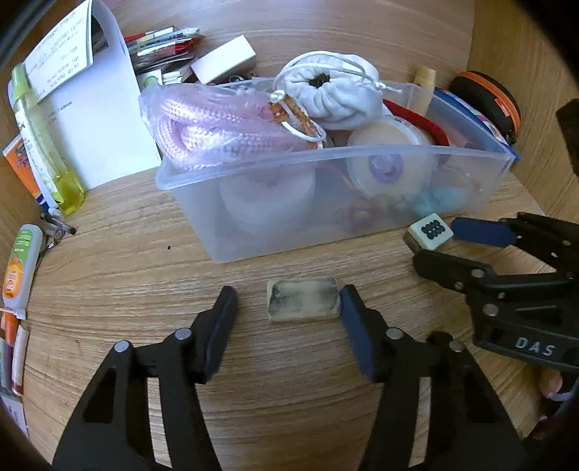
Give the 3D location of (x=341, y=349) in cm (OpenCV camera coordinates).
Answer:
(2.8, 6.3, 10.8)

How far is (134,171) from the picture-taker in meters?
0.21

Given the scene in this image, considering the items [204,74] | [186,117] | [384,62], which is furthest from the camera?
[384,62]

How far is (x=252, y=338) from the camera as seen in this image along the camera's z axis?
11.2 centimetres

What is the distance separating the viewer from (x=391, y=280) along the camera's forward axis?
0.13 metres

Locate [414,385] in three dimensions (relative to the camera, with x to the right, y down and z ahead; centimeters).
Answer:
(3.6, 4.4, 4.6)

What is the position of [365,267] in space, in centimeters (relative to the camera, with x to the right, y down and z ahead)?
(5.0, 2.2, 14.0)

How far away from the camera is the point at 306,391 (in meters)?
0.09

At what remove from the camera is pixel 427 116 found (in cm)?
20.3

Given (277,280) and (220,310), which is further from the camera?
(277,280)

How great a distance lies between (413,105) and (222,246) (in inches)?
10.96

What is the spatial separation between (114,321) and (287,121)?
17.2cm

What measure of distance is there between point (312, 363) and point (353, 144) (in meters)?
0.15

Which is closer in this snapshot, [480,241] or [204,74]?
[480,241]

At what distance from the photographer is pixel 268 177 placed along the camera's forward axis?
0.09 meters

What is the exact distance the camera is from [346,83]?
0.11m

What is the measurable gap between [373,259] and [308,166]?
8.5 centimetres

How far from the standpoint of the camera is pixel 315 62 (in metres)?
0.11

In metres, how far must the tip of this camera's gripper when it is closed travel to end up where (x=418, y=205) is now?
0.11

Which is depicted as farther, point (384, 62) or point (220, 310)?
point (384, 62)

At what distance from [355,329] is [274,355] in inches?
1.88

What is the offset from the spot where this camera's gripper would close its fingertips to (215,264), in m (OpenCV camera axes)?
(-0.049, -0.015, 0.011)

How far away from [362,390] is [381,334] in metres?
0.05

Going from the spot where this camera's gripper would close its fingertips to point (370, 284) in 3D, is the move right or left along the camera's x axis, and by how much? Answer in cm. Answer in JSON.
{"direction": "right", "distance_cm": 5.1}

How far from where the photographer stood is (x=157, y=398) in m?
0.08

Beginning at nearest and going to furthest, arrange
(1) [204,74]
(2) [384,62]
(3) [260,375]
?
(3) [260,375] → (1) [204,74] → (2) [384,62]

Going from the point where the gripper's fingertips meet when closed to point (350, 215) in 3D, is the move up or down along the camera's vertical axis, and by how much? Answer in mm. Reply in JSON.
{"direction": "up", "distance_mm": 47}
